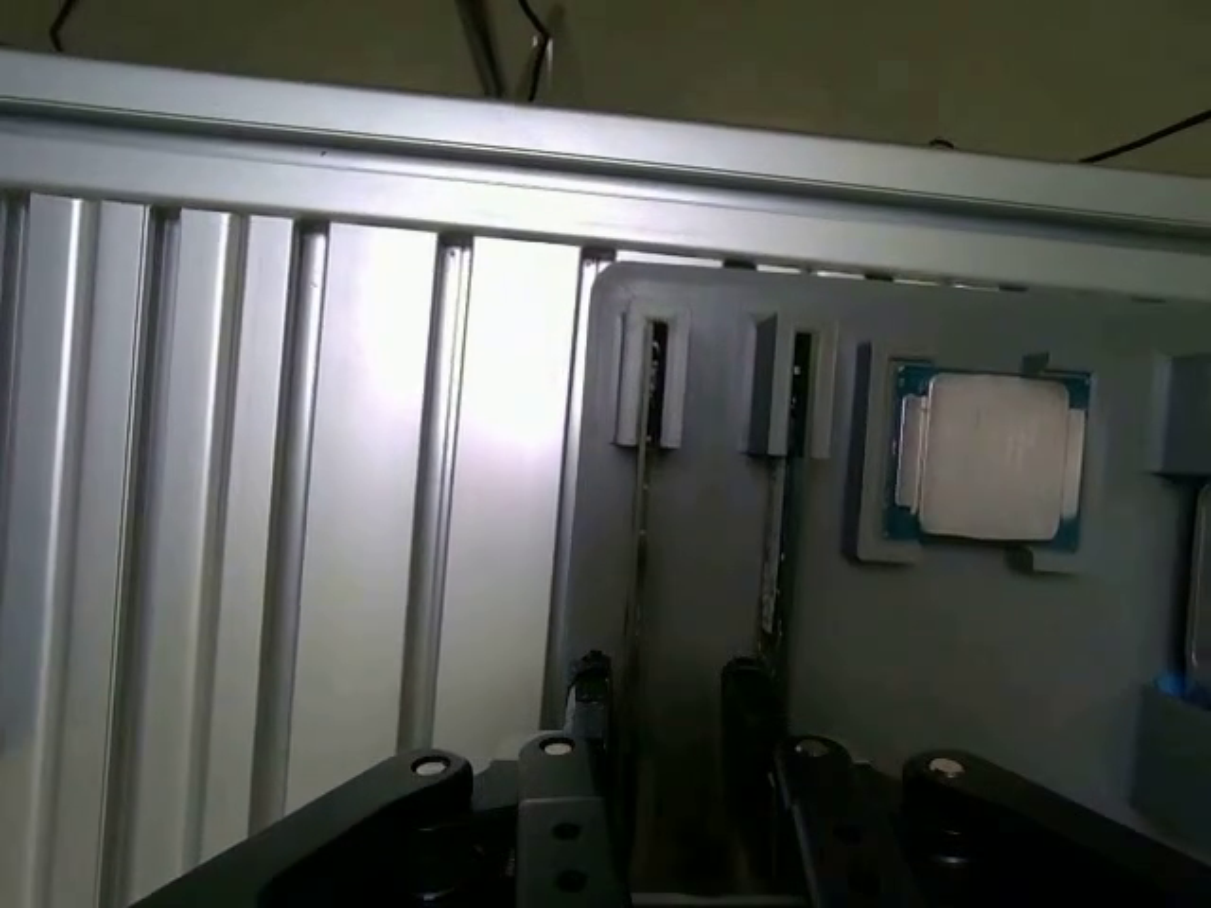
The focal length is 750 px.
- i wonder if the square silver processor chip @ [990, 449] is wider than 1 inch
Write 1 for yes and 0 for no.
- 1
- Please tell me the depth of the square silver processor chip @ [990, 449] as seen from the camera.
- ~7.4 inches
